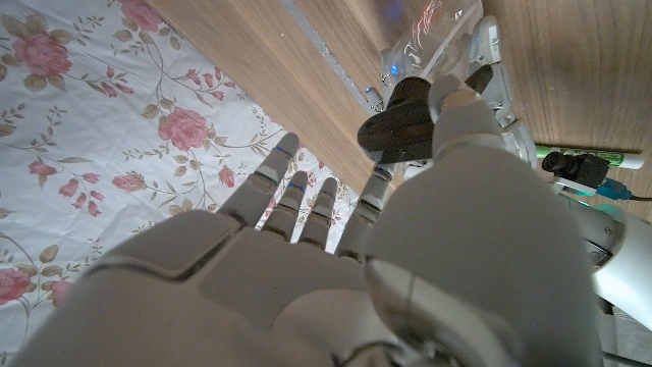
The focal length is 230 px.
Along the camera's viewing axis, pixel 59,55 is 348mm out.
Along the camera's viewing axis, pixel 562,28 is 223mm out.
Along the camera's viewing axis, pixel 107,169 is 386mm out.
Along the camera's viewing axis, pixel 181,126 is 452mm out.
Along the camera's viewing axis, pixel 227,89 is 505mm out.
